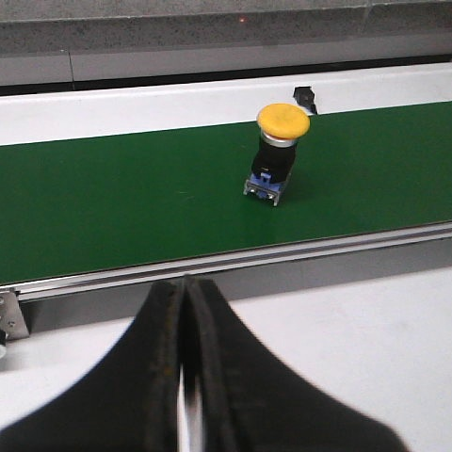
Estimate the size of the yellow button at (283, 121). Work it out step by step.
Physical size ≈ 3.6 cm
Endpoints: (257, 121), (309, 121)
Size in the image = 309 - 257 = 52 px
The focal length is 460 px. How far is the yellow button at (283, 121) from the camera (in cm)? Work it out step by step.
Distance from the camera = focal length × physical size / size in the image = 460 × 3.6 / 52 = 31.8 cm
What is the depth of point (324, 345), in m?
0.372
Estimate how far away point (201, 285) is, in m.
0.111
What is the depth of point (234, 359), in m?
0.078
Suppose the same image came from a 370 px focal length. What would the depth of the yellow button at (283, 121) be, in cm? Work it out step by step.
Distance from the camera = focal length × physical size / size in the image = 370 × 3.6 / 52 = 25.6 cm
